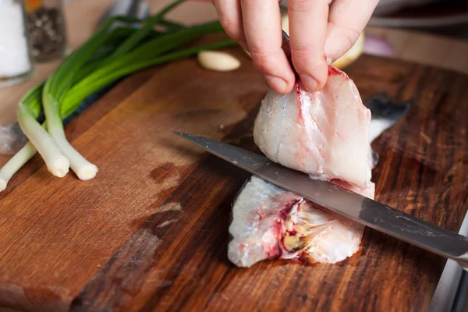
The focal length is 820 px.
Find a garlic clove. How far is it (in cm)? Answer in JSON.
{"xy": [218, 61], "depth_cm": 66.1}
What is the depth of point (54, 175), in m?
0.523
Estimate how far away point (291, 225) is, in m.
0.474
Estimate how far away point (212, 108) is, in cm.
61.3
